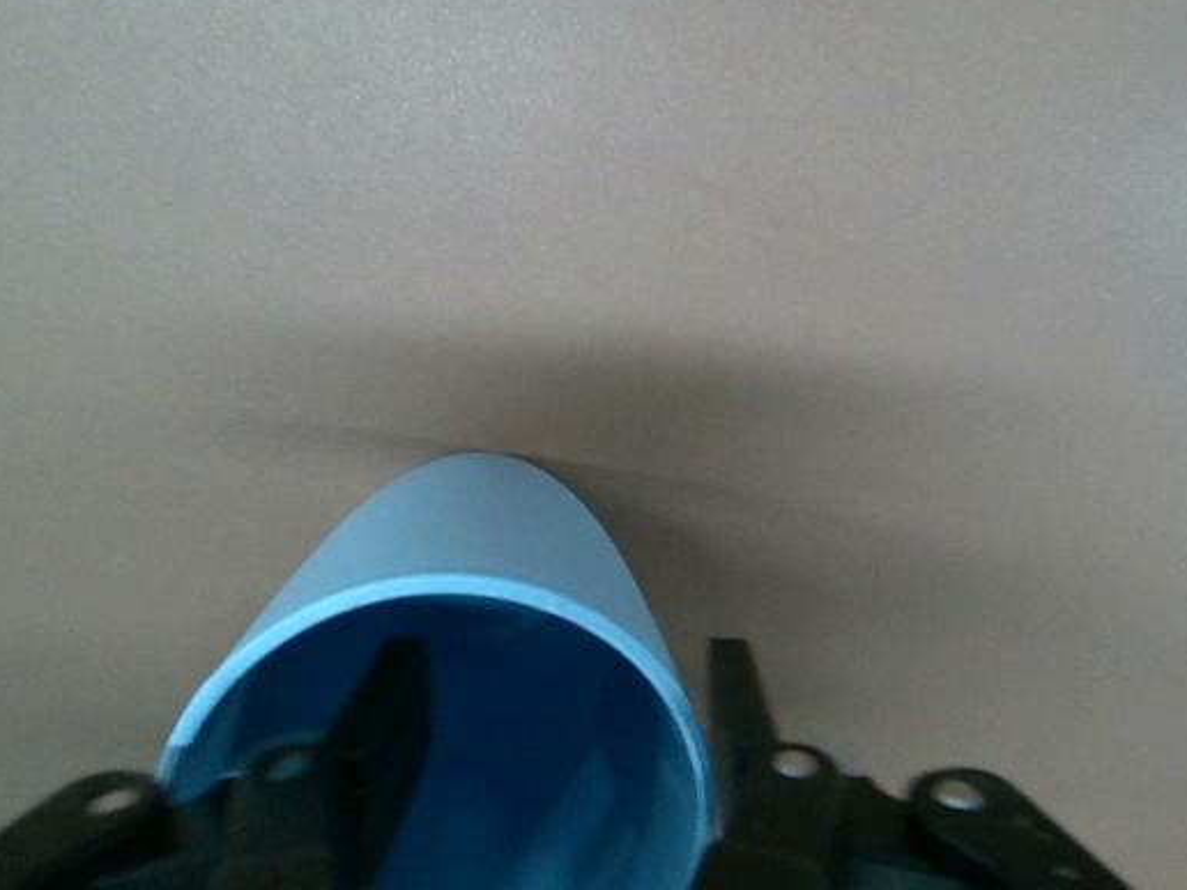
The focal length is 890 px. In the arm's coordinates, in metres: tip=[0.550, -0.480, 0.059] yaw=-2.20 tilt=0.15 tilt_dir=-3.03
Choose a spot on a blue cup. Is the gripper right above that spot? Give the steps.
Blue cup: pixel (564, 780)
Going straight down, the gripper lands at: (554, 542)
Error right in the picture ~ -0.001 m
Error up in the picture ~ -0.026 m
Picture right, in the arm's axes = (cos(yaw), sin(yaw)) = (cos(-2.20), sin(-2.20)) = (-0.589, -0.808)
Picture up, in the arm's axes = (-sin(yaw), cos(yaw)) = (0.808, -0.589)
Move = error right * picture right + error up * picture up = -0.001 * (-0.589, -0.808) + (-0.026) * (0.808, -0.589) = (-0.020, 0.016) m
New position = tip + move = (0.550, -0.480) + (-0.020, 0.016) = (0.530, -0.464) m
Length of the move = sqrt((-0.020)**2 + 0.016**2) = 0.026 m
Lined up (within 0.02 m)? 0.026 >= 0.02, so no
